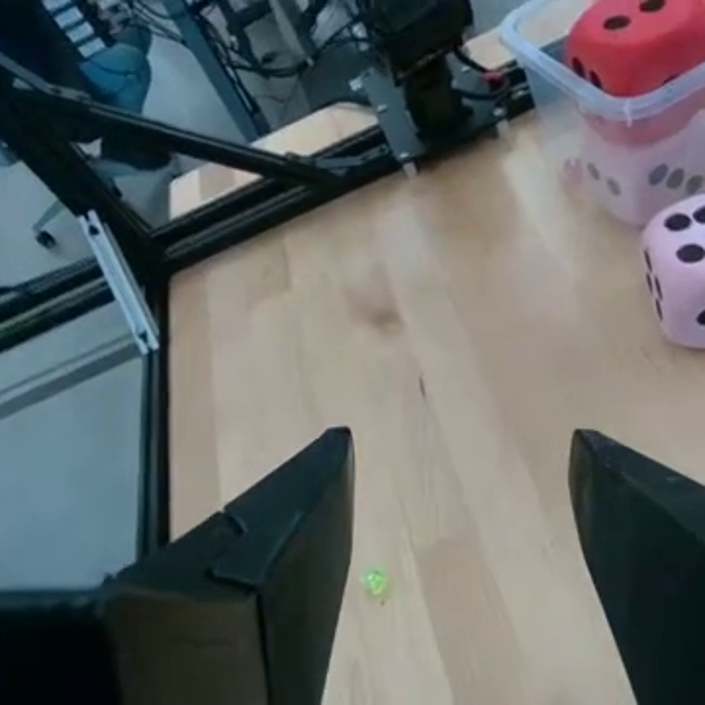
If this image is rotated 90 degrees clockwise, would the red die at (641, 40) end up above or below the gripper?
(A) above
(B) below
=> (B)
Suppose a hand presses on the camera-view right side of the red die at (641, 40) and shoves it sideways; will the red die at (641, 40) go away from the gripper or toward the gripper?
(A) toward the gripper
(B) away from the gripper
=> (A)
